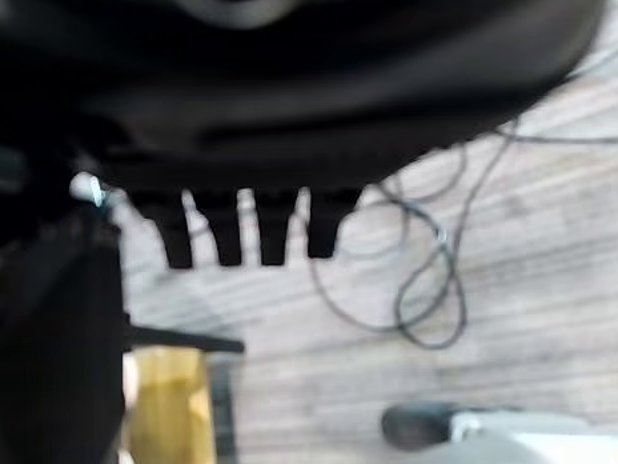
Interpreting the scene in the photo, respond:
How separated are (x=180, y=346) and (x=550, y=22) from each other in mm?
557

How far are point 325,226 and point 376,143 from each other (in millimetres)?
56

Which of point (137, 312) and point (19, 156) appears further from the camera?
point (137, 312)

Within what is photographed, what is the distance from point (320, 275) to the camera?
639mm

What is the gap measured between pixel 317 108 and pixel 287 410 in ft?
2.057

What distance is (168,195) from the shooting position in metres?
0.087

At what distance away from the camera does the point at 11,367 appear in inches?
2.33

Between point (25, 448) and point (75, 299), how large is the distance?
27mm

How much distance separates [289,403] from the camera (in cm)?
60.7

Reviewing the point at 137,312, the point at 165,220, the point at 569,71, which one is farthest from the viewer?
the point at 137,312

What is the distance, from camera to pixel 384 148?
65 millimetres

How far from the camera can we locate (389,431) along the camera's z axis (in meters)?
0.533

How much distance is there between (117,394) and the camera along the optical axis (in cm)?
8.5

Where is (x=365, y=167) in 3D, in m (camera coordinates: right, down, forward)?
(0.009, -0.011, 0.070)

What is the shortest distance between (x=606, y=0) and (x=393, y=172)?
0.036 meters

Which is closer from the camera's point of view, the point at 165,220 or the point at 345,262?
the point at 165,220

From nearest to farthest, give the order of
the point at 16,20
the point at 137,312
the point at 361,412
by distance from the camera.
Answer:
the point at 16,20 < the point at 361,412 < the point at 137,312

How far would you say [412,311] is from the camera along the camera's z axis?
22.47 inches

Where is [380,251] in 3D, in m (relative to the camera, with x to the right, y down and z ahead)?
(0.104, 0.030, 0.610)

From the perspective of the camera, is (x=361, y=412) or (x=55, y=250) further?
(x=361, y=412)

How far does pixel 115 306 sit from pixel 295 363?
1.867 feet

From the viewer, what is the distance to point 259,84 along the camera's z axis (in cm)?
5.1

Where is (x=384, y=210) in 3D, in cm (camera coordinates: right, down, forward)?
(11.1, -3.2, 62.4)
